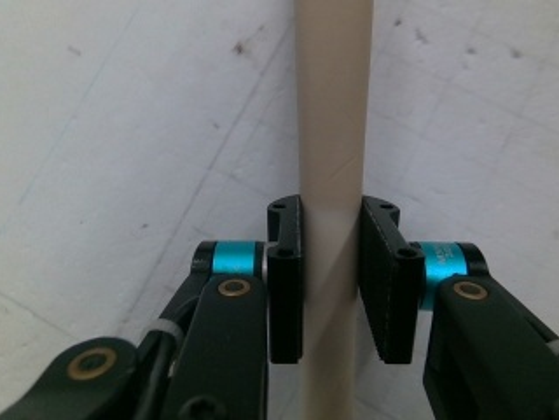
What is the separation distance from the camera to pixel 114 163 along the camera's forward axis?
123 mm

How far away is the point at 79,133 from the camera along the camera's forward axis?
0.13 m

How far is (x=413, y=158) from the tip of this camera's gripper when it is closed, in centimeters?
3.6

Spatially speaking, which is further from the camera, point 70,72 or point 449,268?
point 70,72

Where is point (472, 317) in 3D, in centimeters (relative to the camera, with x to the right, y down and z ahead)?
(3.1, 1.7, 5.9)

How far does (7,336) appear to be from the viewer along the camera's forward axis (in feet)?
0.39

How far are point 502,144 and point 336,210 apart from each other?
64 mm

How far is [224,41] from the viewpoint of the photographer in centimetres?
12.6

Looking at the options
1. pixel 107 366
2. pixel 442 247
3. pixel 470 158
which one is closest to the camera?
pixel 107 366

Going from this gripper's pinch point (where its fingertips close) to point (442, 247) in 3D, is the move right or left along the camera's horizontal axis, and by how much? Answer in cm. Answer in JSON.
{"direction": "right", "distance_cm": 1.9}

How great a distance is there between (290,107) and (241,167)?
0.97 inches

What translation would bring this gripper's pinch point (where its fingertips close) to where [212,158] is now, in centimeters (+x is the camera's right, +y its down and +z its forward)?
(-3.5, -2.4, 0.8)

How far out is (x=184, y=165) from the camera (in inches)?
4.77

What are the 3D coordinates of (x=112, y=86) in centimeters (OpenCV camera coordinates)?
(-5.5, -4.1, 12.7)

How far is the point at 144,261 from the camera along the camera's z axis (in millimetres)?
118

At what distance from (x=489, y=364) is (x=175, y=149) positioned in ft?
0.34

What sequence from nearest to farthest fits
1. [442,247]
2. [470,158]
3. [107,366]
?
[107,366] < [442,247] < [470,158]

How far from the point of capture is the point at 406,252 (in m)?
0.07

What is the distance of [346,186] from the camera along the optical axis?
87 millimetres

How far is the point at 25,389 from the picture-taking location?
0.378 feet

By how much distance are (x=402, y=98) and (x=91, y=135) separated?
0.10 m

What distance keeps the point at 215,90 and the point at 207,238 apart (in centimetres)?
4.8

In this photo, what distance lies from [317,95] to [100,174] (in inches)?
3.05

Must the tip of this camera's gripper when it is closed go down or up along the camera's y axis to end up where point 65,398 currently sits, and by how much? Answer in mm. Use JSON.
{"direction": "down", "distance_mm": 17}

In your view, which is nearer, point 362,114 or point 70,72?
point 362,114

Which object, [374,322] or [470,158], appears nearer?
[374,322]

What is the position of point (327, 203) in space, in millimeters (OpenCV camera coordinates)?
(11, -1, 88)
